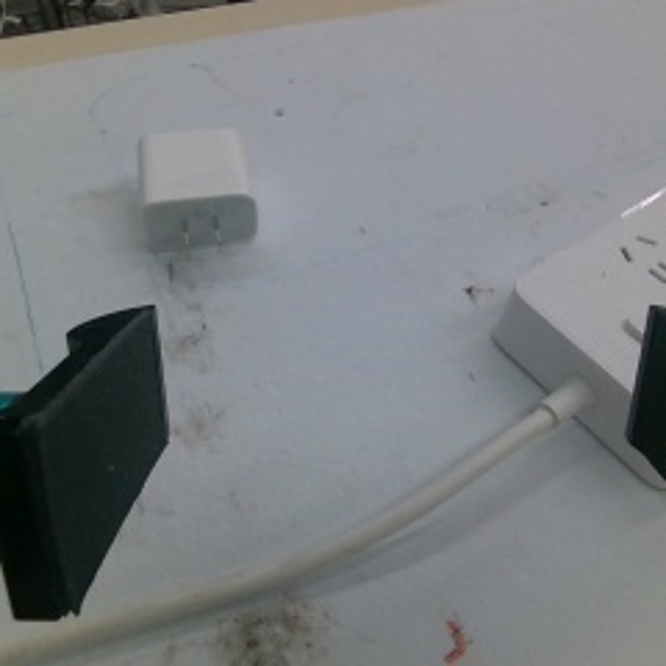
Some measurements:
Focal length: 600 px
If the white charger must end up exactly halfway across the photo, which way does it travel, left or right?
right
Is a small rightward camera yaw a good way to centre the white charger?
no
